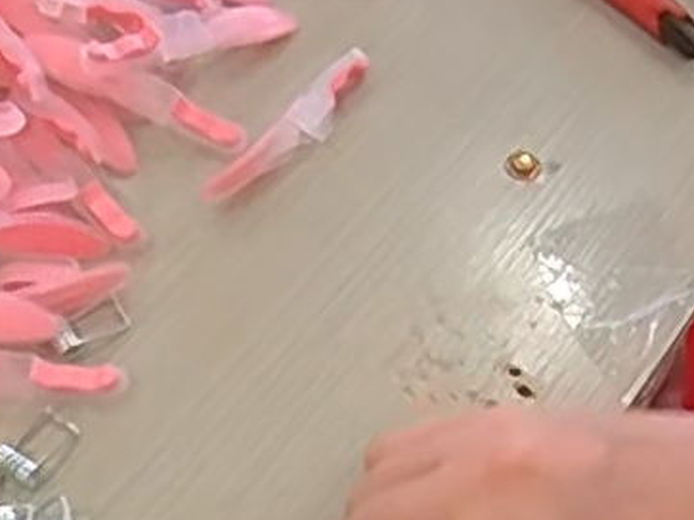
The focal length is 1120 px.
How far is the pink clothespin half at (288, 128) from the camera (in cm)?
37.1
